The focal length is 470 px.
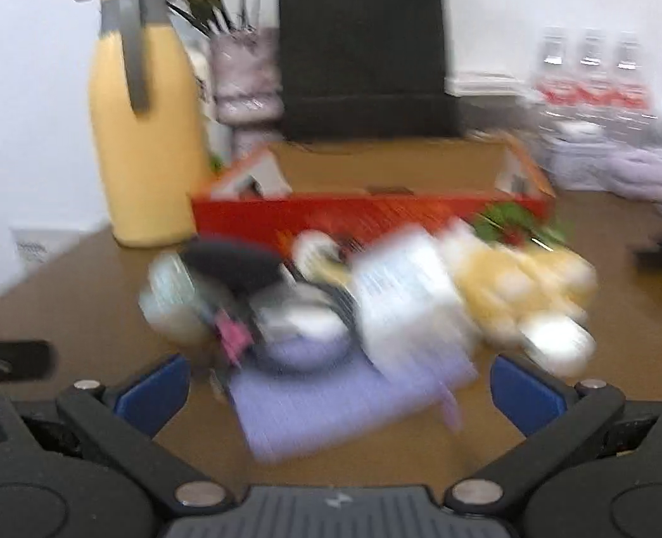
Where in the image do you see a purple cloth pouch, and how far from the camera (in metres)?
[343,400], 0.270 metres

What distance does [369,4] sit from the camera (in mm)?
576

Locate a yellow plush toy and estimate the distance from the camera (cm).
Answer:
[526,280], 28.2 cm

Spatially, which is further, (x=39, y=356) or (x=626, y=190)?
(x=626, y=190)

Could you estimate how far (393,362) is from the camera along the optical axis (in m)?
0.276

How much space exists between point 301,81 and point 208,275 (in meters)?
0.438

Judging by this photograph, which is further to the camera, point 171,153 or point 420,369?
point 171,153

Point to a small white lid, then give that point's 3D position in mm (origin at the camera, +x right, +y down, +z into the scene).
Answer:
(562,346), at (144, 50, 268)

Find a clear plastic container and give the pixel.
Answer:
(406, 298)

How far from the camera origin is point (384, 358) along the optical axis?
0.276 meters

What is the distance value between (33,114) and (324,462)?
3.779 ft

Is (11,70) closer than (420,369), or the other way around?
(420,369)

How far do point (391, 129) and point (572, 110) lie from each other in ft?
0.909

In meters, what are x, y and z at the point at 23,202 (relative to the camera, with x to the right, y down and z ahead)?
(-0.861, -0.173, 1.114)

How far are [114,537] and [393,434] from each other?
217 millimetres

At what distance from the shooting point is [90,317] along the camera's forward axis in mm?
387

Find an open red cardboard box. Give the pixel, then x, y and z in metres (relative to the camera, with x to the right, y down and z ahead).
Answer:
(369, 203), at (0.032, -0.055, 0.399)

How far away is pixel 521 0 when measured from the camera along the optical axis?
596 millimetres

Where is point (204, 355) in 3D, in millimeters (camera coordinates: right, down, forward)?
(-90, 62, 324)

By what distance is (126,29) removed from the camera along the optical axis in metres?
0.395

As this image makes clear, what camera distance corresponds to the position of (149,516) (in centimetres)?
5.1

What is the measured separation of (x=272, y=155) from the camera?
61.5 centimetres
